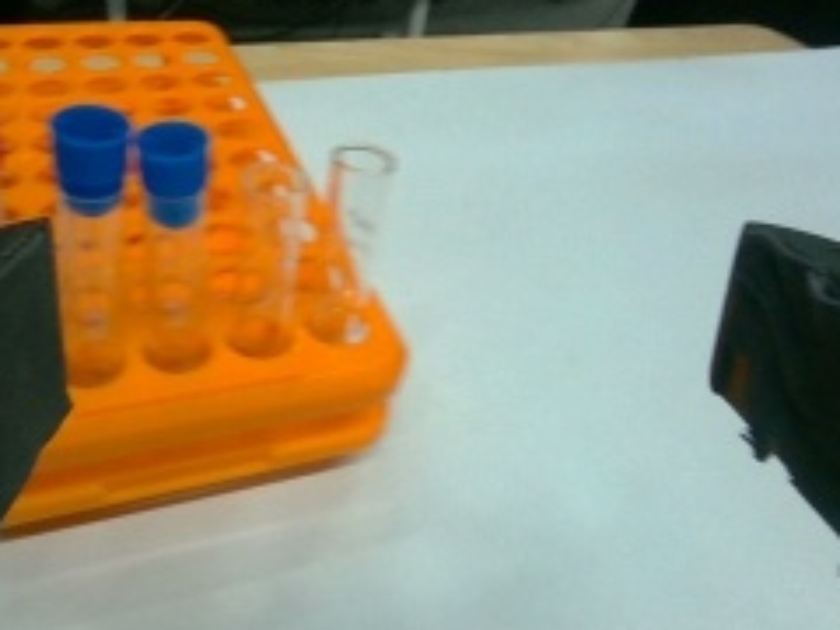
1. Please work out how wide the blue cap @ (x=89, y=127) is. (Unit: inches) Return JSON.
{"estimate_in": 0.5}
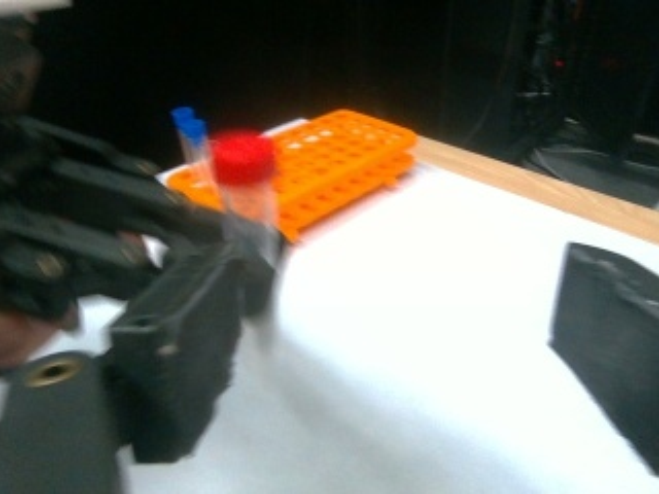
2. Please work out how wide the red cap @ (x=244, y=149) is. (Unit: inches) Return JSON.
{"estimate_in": 0.7}
